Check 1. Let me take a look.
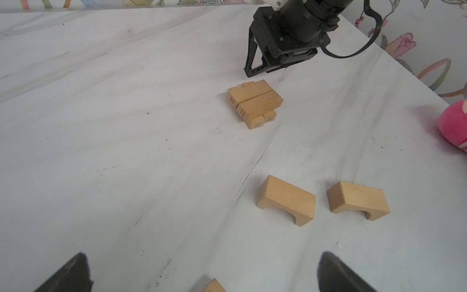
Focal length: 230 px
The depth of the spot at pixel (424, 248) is 0.336 m.
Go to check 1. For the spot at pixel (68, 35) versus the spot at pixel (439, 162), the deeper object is the spot at pixel (439, 162).
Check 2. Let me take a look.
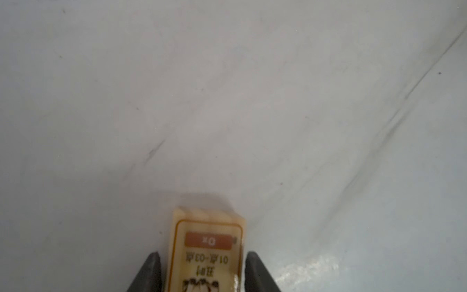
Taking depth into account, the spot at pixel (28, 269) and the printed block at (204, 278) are 0.070 m apart.
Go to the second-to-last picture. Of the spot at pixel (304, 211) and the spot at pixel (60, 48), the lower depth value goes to the spot at pixel (304, 211).
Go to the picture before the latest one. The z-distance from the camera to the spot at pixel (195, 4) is 0.584 m.
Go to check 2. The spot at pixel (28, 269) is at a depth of 0.085 m.
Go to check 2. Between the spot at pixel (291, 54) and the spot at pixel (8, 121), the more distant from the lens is the spot at pixel (291, 54).
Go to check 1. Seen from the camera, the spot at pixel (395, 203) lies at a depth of 0.365 m.
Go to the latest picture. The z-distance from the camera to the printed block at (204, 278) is 0.088 m.
